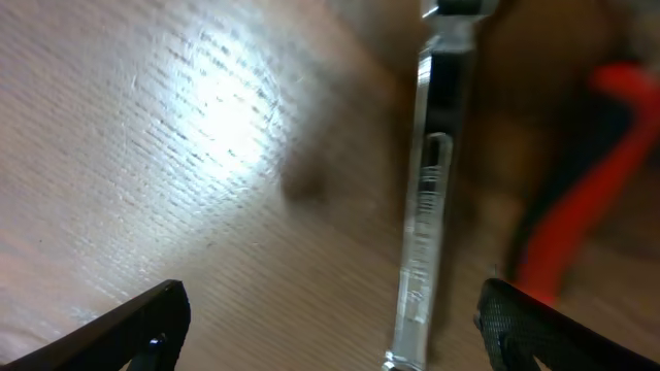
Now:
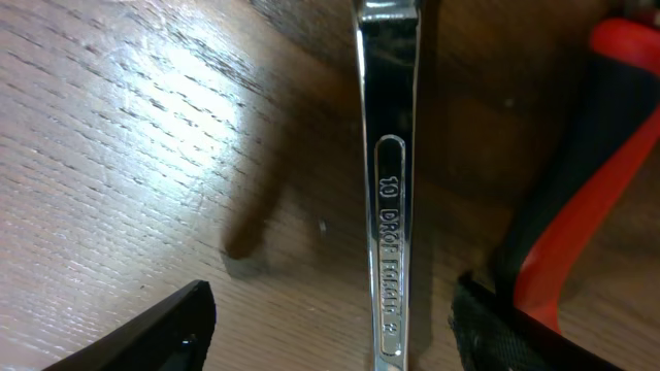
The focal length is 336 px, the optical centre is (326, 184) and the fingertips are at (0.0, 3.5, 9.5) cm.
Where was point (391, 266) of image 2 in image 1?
[423, 239]
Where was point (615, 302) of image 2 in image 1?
[611, 300]
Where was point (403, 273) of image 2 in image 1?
[433, 248]
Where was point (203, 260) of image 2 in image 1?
[265, 204]
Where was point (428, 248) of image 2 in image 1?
[454, 232]
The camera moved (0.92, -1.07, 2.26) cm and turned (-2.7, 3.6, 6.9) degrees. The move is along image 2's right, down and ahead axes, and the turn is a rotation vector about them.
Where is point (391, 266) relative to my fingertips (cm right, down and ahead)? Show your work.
Same point in image 1: (423, 239)
Lens distortion: small
With the camera's turn undone = (423, 239) rotated by (2.7, -3.6, -6.9) degrees = (405, 212)
Parallax in y = 212 - 266 = -54 px
Pixels from centre = 212 - 184 = 28 px
Depth = (focal length × move down - pixels from centre × move ahead) / parallax = (336 × (-1.07) - 28 × 2.26) / (-54) = (-359.52 - 63.28) / (-54) = -422.8 / (-54) = 7.8 cm
Right of the camera = (x - centre x) × depth / focal length = (391 - 326) × 7.8 / 336 = 1.5 cm
Down from the camera = (y - centre y) × depth / focal length = (266 - 184) × 7.8 / 336 = 1.9 cm
Offset = (right, down, depth) - fingertips = (1.5, 1.9, 7.8) - (0.0, 3.5, 9.5) = (1.5, -1.6, -1.7) cm
Would the fingertips close on that exact spot? no
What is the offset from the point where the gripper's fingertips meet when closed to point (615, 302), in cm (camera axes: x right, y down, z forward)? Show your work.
Same point in image 1: (611, 300)
Lens distortion: small
With the camera's turn undone = (611, 300) rotated by (2.7, -3.6, -6.9) degrees = (583, 246)
Parallax in y = 246 - 302 = -56 px
Pixels from centre = 246 - 184 = 62 px
Depth = (focal length × move down - pixels from centre × move ahead) / parallax = (336 × (-1.07) - 62 × 2.26) / (-56) = (-359.52 - 140.12) / (-56) = -499.64 / (-56) = 8.9 cm
Right of the camera = (x - centre x) × depth / focal length = (615 - 326) × 8.9 / 336 = 7.7 cm
Down from the camera = (y - centre y) × depth / focal length = (302 - 184) × 8.9 / 336 = 3.1 cm
Offset = (right, down, depth) - fingertips = (7.7, 3.1, 8.9) - (0.0, 3.5, 9.5) = (7.7, -0.4, -0.6) cm
Would the fingertips close on that exact spot? no
